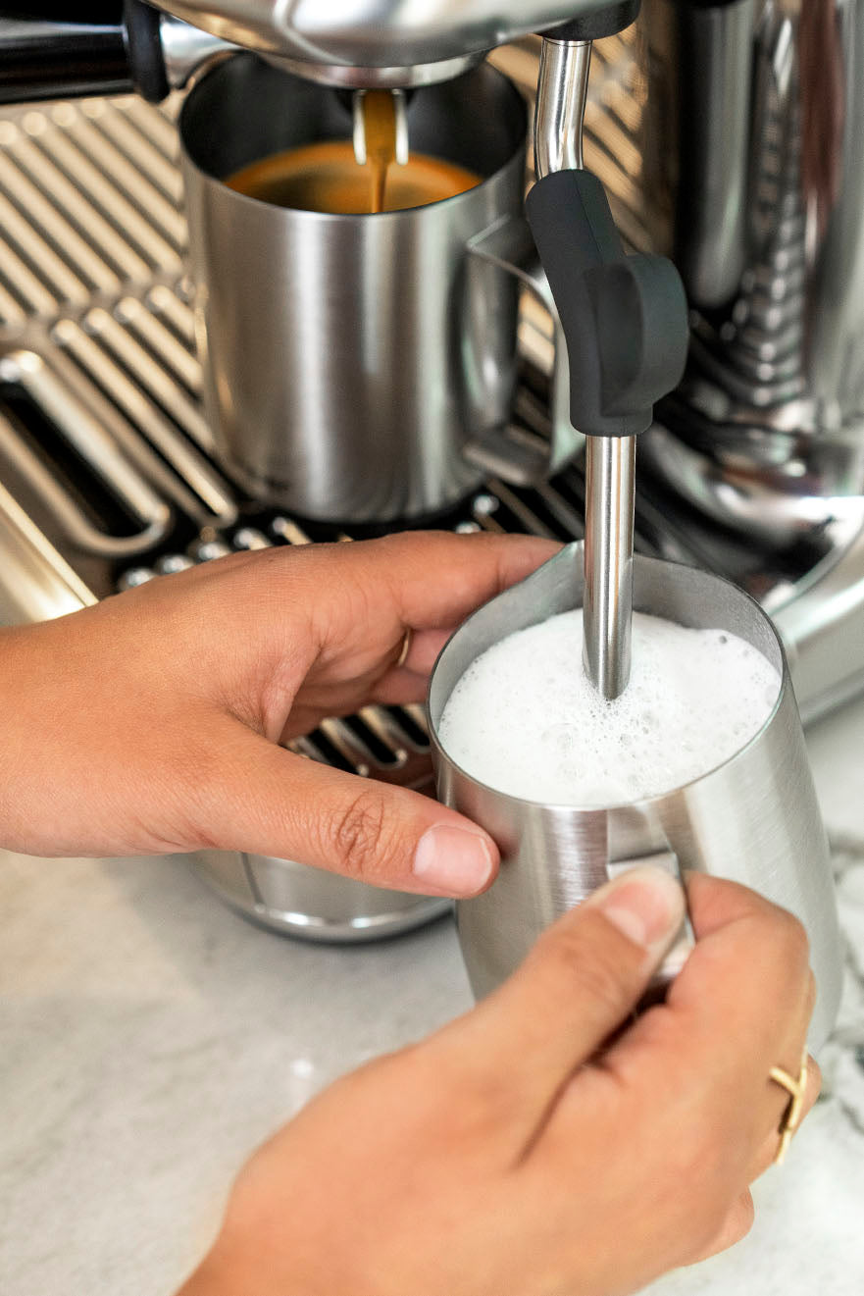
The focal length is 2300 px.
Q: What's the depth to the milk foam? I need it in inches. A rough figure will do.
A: roughly 20 in
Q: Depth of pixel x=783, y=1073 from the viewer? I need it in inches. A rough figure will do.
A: roughly 18 in
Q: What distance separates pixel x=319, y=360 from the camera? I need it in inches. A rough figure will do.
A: roughly 24 in
